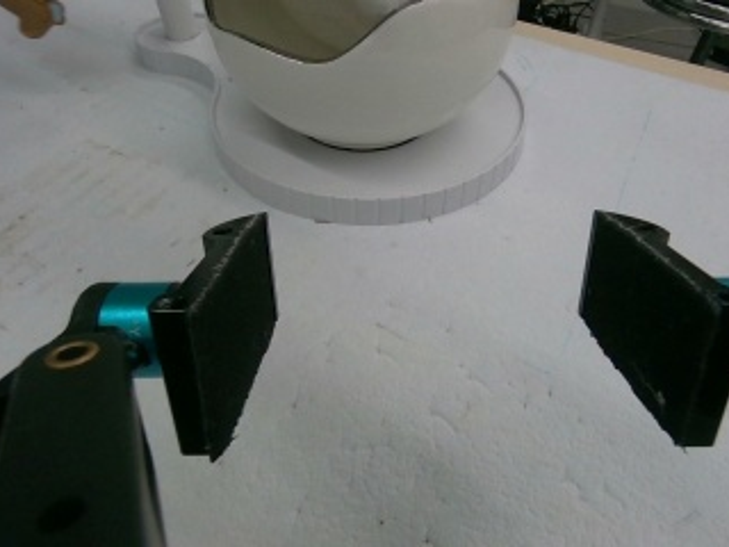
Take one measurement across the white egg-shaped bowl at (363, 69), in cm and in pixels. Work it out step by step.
Real size ~ 11.3 cm
Edges: (226, 75), (495, 75)
Size in pixels = 495 - 226 = 269 px
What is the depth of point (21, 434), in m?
0.056
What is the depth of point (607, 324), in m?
0.101
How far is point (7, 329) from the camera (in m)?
0.182
